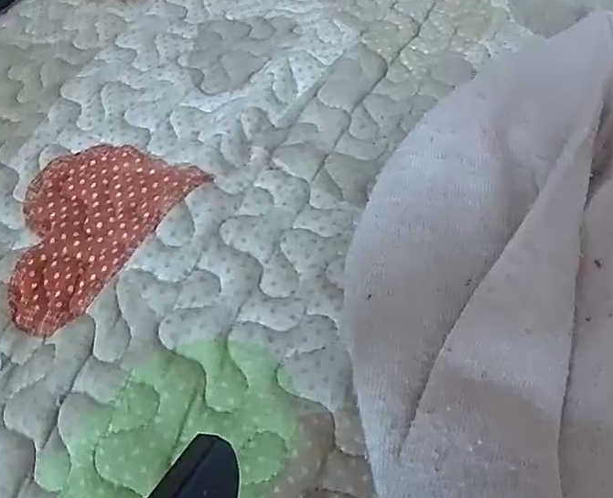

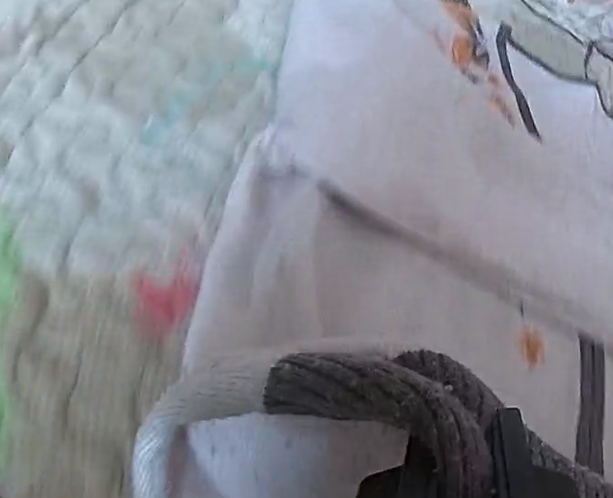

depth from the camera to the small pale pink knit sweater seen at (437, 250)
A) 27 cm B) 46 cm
A

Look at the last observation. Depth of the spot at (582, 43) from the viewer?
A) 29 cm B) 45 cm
B

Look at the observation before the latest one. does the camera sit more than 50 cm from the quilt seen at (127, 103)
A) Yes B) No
B

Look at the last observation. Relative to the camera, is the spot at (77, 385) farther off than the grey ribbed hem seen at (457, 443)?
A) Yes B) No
A

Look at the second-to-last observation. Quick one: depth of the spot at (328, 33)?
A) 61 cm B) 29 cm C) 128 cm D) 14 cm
B

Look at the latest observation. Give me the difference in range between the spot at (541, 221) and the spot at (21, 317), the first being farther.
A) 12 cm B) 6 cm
A

